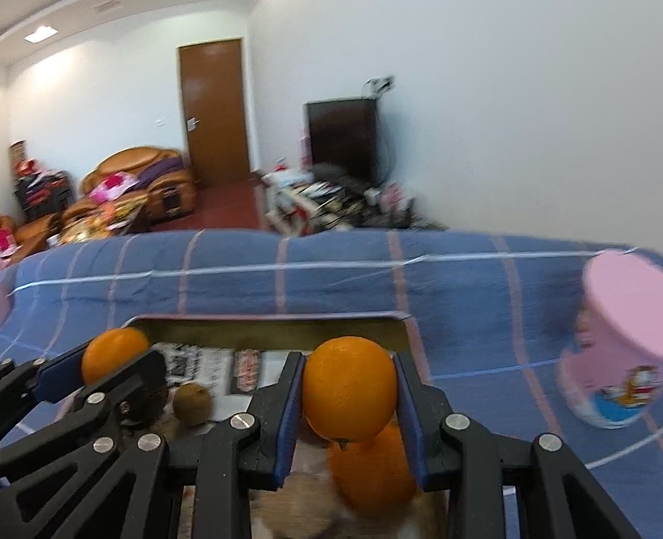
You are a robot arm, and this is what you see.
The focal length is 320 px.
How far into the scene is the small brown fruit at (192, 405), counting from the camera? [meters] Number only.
0.163
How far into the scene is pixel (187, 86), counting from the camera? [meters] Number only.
3.285
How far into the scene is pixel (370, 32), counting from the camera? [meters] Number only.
1.319
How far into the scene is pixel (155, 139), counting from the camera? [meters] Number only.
3.370
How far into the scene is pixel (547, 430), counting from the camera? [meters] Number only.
0.144
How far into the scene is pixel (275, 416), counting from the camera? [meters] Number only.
0.082
